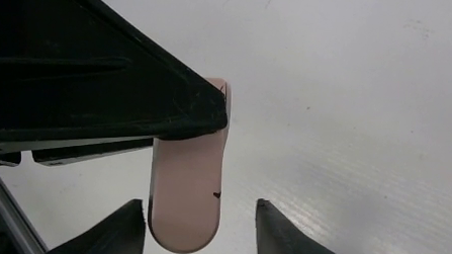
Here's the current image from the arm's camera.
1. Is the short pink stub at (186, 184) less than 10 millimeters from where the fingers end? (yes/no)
no
